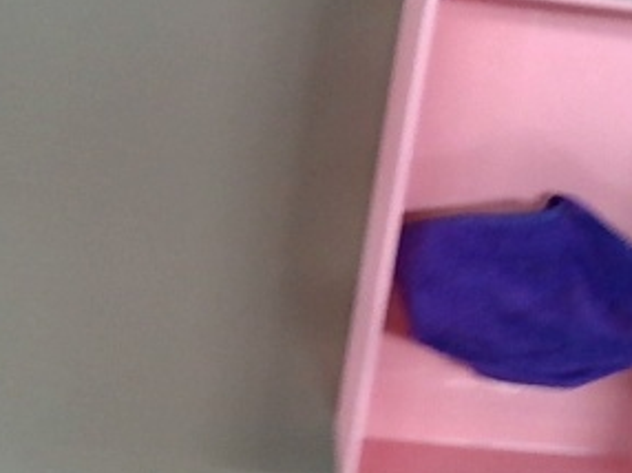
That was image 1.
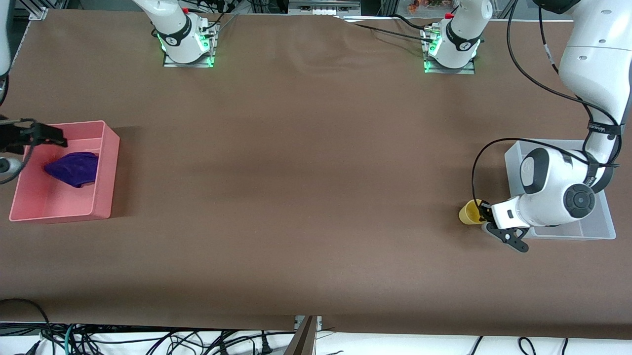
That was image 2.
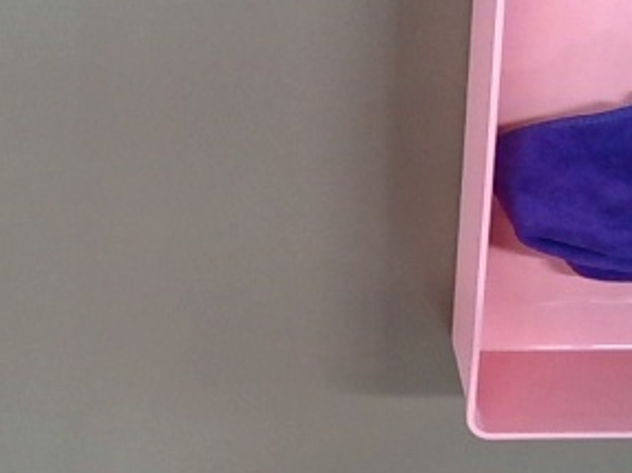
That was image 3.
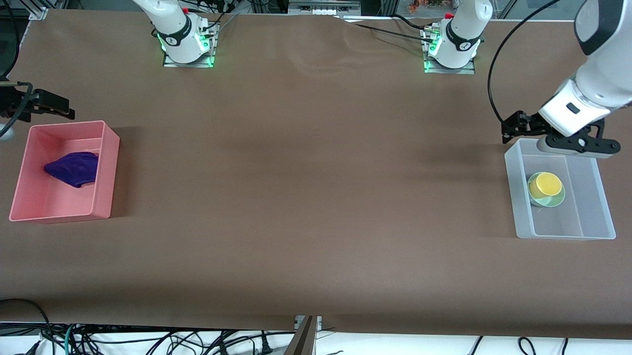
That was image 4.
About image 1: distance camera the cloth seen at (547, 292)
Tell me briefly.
Its depth is about 0.533 m.
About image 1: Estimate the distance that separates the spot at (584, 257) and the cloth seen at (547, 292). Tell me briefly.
~0.032 m
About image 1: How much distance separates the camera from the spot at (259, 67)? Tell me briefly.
The depth is 0.504 m.
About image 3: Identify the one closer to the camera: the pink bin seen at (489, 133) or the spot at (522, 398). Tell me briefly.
The pink bin seen at (489, 133) is closer to the camera.
